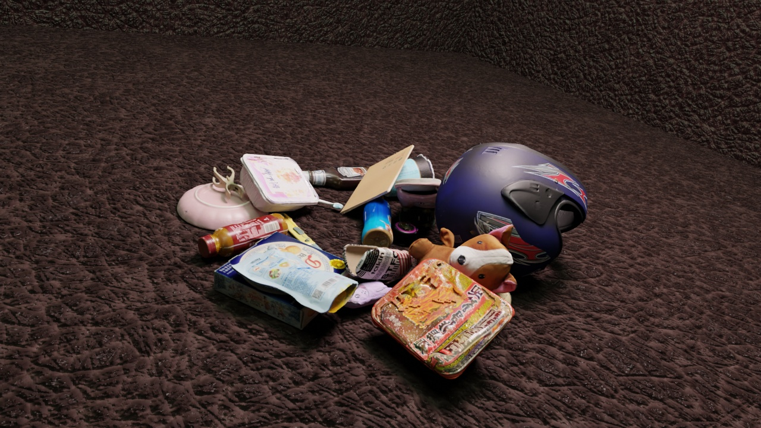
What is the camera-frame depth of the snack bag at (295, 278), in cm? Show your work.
Edges: (243, 256), (348, 301)
Real size across the line of sight ≈ 18.8 cm
Apparent size = √((348 - 243)² + (301 - 256)²) = 114 px
Focal length ≈ 550 px
Distance = focal length × real size / apparent size = 550 × 18.8 / 114 = 90.7 cm
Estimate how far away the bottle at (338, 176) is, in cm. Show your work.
Edges: (302, 171), (367, 171)
Real size across the line of sight ≈ 16.5 cm
Apparent size = 367 - 302 = 65 px
Distance = focal length × real size / apparent size = 550 × 16.5 / 65 = 139.6 cm
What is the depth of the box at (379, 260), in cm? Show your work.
Edges: (343, 255), (416, 265)
Real size across the line of sight ≈ 13.7 cm
Apparent size = √((416 - 343)² + (265 - 255)²) = 74 px
Distance = focal length × real size / apparent size = 550 × 13.7 / 74 = 101.8 cm
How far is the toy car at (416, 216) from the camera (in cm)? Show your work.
Edges: (398, 215), (434, 219)
Real size across the line of sight ≈ 8.4 cm
Apparent size = √((434 - 398)² + (219 - 215)²) = 36 px
Distance = focal length × real size / apparent size = 550 × 8.4 / 36 = 128.3 cm
